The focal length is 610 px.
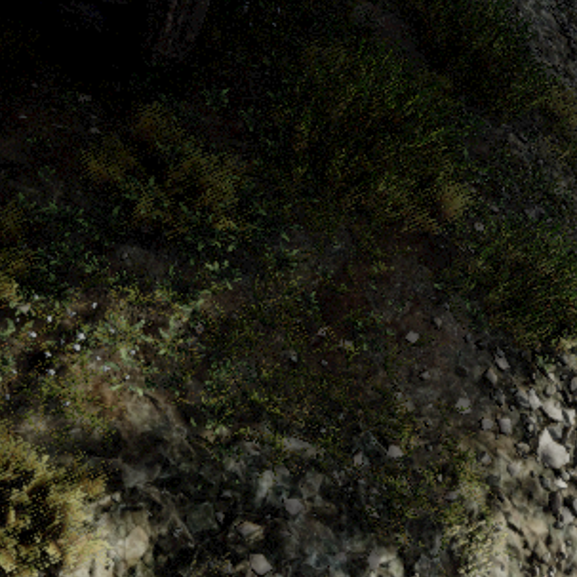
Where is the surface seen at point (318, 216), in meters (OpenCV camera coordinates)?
(0.26, -0.56, 4.98)

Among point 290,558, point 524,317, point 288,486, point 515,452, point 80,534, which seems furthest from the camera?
point 524,317

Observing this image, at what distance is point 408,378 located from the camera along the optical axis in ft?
15.2

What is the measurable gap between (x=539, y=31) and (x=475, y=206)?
17.1 feet

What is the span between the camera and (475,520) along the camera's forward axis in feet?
13.9

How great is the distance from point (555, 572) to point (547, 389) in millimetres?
1511

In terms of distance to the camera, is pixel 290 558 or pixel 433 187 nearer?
pixel 290 558

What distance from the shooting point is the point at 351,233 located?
201 inches

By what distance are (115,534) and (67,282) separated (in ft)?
5.59

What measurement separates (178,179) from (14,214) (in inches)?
49.6

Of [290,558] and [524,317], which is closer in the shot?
[290,558]

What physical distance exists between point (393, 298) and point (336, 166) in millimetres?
1212

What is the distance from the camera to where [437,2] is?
761cm

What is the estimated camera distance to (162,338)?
419cm

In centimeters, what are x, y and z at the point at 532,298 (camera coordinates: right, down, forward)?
(214, 10, 528)

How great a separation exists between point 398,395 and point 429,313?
2.86 ft

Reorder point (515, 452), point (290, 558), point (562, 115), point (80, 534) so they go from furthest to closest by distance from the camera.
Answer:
point (562, 115)
point (515, 452)
point (290, 558)
point (80, 534)

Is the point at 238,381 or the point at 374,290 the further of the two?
the point at 374,290

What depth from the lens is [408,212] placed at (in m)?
5.25

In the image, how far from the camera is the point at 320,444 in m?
4.15

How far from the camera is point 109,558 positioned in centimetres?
308

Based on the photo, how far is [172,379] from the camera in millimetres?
4020

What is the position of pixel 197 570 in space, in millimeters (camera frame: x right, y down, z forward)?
(-521, 1630, 3379)
